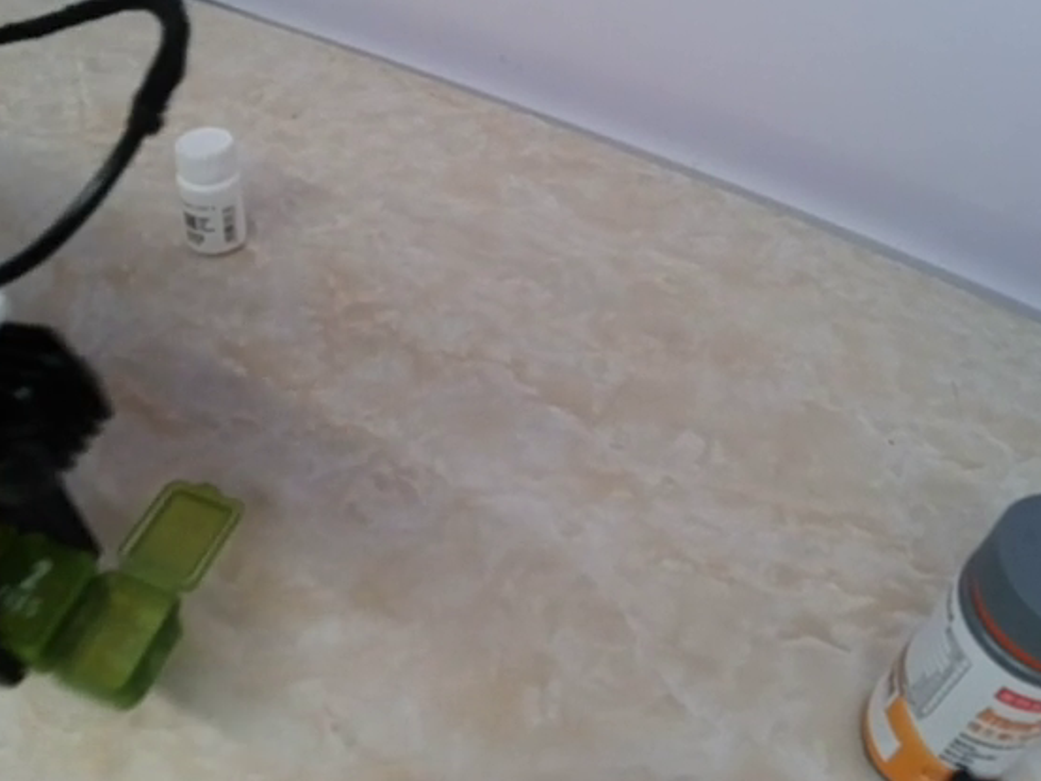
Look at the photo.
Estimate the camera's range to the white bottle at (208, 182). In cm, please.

45.3 cm

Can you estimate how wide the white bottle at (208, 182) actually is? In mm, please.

31 mm

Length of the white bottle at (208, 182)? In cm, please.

6.3 cm

